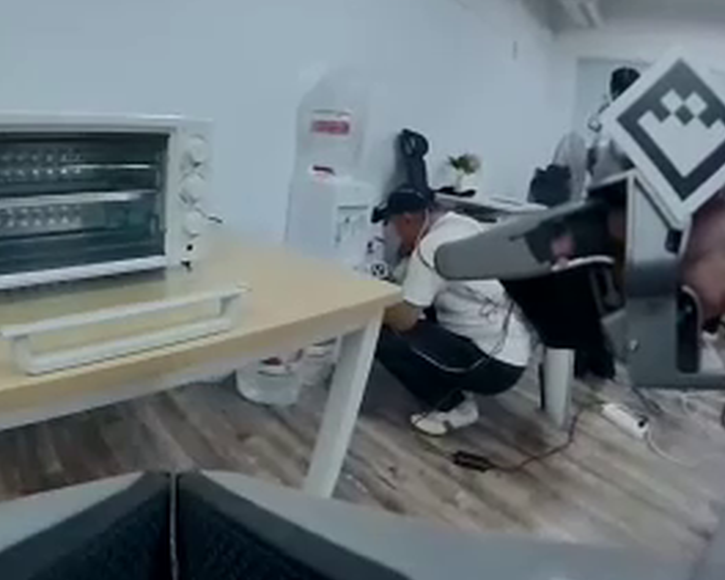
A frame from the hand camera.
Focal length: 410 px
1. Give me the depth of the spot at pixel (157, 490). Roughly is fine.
Looks like 0.1 m.
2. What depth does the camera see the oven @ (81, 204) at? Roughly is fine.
Estimated at 0.5 m.
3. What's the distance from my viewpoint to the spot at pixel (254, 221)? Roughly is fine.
It's about 1.9 m away.
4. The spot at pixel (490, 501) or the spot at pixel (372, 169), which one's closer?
The spot at pixel (490, 501).
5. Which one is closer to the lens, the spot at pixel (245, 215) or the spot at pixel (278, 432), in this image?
The spot at pixel (278, 432) is in front.
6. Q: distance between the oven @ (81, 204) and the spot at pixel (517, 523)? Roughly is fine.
1.5 m
